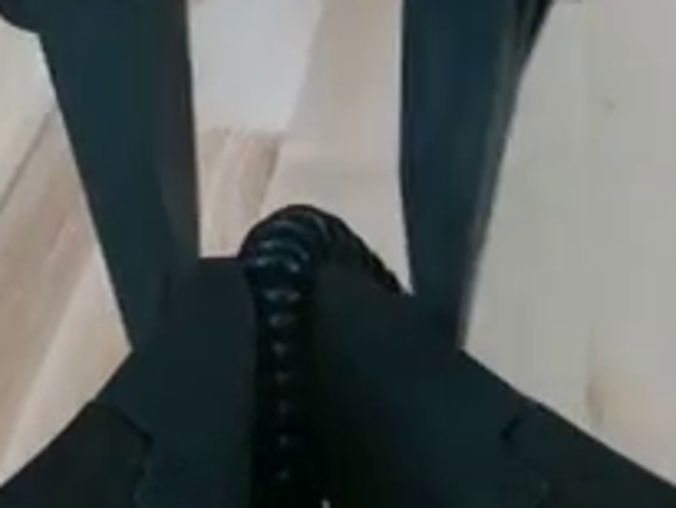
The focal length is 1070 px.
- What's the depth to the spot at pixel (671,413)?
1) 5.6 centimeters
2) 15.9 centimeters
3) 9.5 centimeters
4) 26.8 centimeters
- 4
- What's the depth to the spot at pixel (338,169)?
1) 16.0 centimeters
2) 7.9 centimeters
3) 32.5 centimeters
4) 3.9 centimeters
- 3
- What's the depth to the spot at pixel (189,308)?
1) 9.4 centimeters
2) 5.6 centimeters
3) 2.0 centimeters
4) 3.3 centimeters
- 1
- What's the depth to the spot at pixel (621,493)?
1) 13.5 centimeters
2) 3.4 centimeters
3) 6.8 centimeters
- 3
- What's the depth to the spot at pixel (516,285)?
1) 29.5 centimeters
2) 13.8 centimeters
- 1
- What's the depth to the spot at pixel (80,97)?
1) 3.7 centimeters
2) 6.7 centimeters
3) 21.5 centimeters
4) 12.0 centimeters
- 4
